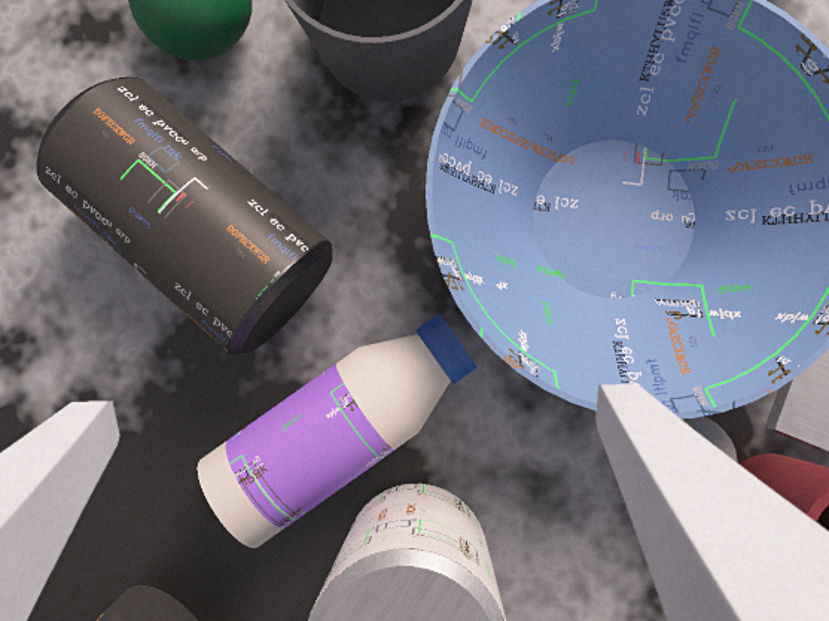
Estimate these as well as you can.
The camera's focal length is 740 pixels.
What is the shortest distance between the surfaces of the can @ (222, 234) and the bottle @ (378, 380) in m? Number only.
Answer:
0.026
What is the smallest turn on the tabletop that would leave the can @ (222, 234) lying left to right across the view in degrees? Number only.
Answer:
41
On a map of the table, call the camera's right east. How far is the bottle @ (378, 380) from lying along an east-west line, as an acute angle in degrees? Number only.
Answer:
35
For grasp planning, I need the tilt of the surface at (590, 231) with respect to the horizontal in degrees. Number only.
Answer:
0
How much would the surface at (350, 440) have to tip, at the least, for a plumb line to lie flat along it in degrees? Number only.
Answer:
70
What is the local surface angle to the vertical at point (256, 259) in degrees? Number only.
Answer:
76
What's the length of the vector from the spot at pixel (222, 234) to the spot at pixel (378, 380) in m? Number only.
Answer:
0.088
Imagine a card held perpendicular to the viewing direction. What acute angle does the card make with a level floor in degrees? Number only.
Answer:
3
